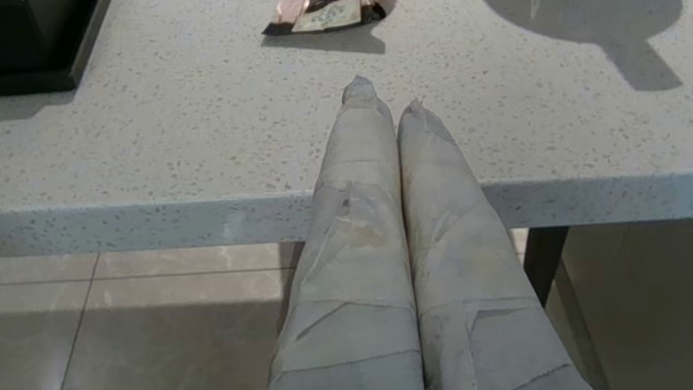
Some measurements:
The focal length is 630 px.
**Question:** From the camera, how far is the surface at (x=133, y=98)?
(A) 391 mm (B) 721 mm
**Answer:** (A) 391 mm

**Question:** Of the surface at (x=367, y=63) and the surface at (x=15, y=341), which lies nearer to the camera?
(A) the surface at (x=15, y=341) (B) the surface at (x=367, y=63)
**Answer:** (B) the surface at (x=367, y=63)

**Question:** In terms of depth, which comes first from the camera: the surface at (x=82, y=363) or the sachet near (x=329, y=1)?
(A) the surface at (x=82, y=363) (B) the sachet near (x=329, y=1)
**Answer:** (B) the sachet near (x=329, y=1)

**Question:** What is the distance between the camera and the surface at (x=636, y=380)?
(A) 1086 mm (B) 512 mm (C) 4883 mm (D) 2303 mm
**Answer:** (A) 1086 mm

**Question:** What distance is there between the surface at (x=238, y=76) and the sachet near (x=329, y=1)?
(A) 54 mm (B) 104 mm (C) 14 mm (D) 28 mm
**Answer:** (B) 104 mm

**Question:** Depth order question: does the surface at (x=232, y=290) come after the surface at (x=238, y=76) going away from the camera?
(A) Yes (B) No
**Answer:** (A) Yes

